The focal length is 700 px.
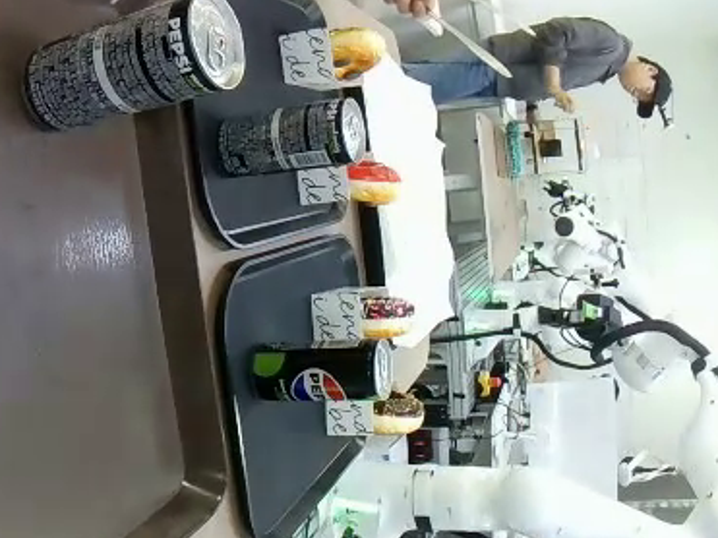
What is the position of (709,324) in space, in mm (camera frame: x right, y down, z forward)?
(2366, 298, 4316)

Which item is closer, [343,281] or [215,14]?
[215,14]

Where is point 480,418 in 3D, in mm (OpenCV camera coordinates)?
(535, 636, 2940)

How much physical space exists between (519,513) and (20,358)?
1000mm

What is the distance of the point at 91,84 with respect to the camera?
32.9 cm

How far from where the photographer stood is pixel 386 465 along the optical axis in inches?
49.10

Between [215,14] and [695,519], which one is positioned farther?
[695,519]

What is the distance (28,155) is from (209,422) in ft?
0.770

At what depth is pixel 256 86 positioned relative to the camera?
2.086ft

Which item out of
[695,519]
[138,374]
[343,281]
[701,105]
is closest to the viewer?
[138,374]

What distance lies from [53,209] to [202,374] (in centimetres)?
17.0

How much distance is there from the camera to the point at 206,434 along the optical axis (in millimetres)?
488

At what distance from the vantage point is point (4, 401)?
32.4 centimetres

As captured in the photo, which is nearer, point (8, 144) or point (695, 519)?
point (8, 144)

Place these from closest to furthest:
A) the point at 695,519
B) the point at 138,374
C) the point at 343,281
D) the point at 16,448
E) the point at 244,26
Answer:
the point at 16,448 < the point at 138,374 < the point at 244,26 < the point at 343,281 < the point at 695,519

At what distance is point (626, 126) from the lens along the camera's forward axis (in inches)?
170.46

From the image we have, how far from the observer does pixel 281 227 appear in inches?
26.47

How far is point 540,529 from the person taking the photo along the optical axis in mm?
1124

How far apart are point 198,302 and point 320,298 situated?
0.873ft

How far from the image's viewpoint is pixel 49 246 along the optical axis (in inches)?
14.42

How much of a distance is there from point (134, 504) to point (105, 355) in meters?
0.102

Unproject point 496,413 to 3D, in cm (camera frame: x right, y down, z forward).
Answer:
(60.1, 60.8, 293.0)

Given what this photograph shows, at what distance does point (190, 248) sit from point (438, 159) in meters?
0.703
